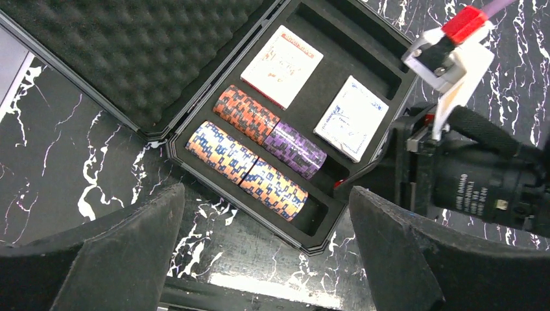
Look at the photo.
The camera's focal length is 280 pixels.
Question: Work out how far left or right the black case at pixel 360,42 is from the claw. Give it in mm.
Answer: Roughly 123 mm right for the black case at pixel 360,42.

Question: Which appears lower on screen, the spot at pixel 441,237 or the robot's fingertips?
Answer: In the image, the spot at pixel 441,237 appears lower than the robot's fingertips.

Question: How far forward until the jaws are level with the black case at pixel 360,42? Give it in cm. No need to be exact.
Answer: Approx. 28 cm.

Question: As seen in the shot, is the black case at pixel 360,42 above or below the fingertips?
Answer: In the shot, the black case at pixel 360,42 is above the fingertips.

